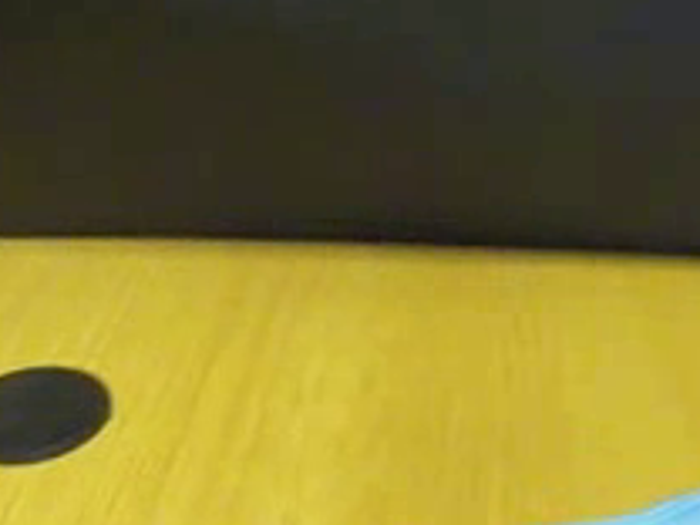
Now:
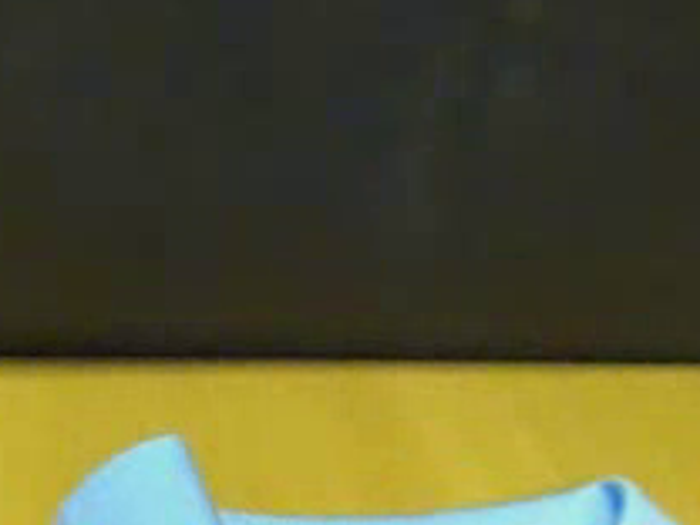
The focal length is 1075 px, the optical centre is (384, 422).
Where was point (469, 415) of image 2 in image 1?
out of view
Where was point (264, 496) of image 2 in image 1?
out of view
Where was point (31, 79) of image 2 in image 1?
out of view
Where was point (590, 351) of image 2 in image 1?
out of view
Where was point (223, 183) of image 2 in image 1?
out of view
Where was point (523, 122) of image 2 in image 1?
out of view
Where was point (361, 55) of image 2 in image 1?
out of view
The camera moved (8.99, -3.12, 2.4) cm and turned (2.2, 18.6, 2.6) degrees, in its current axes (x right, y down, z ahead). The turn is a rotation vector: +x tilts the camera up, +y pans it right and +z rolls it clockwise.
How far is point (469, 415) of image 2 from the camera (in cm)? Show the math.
In image 1: out of view, so can't triangulate
Depth by eye ≈ 41.2 cm
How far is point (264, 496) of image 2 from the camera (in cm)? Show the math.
In image 1: out of view, so can't triangulate
Depth by eye ≈ 34.9 cm
